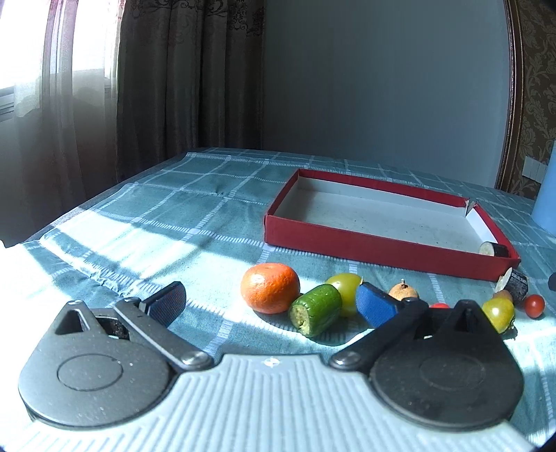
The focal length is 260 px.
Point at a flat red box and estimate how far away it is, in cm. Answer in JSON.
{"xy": [382, 247], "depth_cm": 23.4}
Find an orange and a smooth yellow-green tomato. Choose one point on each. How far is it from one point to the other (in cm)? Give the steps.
Orange: pixel (270, 287), depth ≈ 17.4 cm
Smooth yellow-green tomato: pixel (344, 283), depth ≈ 18.1 cm
Offset in the image plane ≈ 5.4 cm
Depth offset = 18.1 − 17.4 = 0.7 cm
Straight-line distance = √(offset in the image plane² + depth offset²) = √(5.4² + 0.7²) = 5.4 cm
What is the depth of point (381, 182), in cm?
38.9
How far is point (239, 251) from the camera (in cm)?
25.9
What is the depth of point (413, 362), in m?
0.052
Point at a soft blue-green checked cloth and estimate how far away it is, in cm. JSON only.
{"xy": [195, 209], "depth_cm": 33.9}
